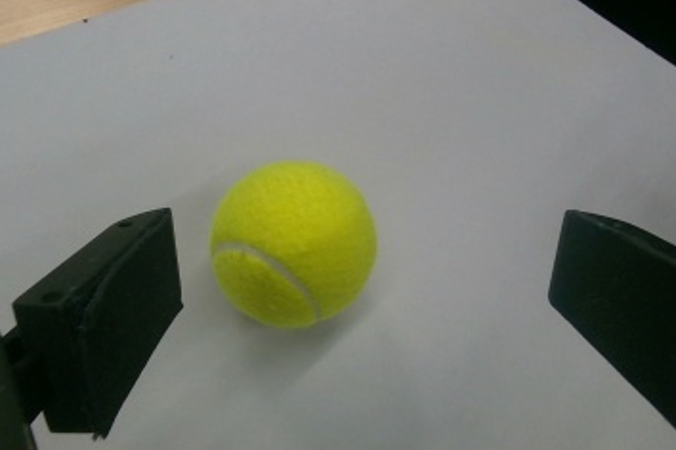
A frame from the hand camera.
Input: How much jaw opening does the ball require? No need to be exact. Spell it out.
Output: Sixty-one millimetres
Input: What's the camera depth reading for the ball? No need to be exact. Spell it out.
Output: One hundred thirty-eight millimetres
